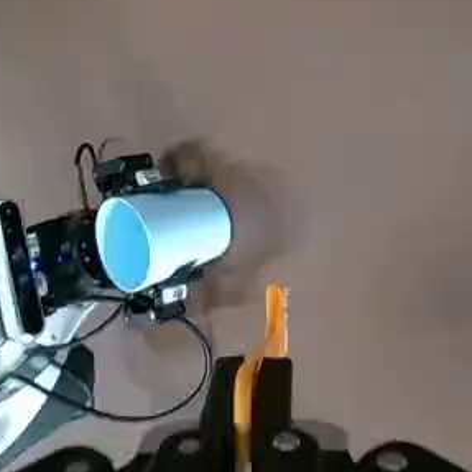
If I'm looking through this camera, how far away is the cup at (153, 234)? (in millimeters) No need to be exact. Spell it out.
four hundred forty-eight millimetres

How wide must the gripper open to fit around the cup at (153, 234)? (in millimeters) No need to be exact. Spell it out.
sixty-one millimetres

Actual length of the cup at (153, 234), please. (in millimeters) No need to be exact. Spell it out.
one hundred five millimetres

